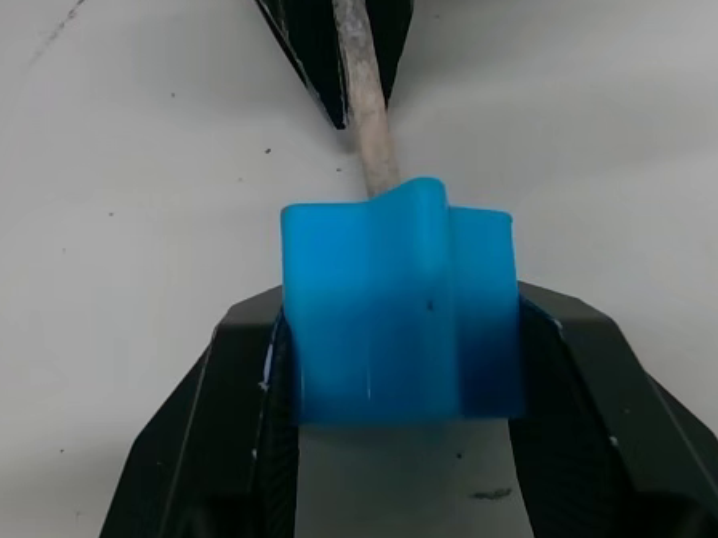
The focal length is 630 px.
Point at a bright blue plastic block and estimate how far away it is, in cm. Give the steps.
Location: (398, 281)
Edge pixels: (394, 189), (407, 421)
Size in the image = sqrt((407 - 394)**2 + (421 - 189)**2) = 232 px
Real size ~ 2.8 cm
Distance from the camera = focal length * real size / size in the image = 630 * 2.8 / 232 = 7.6 cm
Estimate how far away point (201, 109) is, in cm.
11.4
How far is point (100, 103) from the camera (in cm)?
11.4
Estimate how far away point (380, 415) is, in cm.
7.4
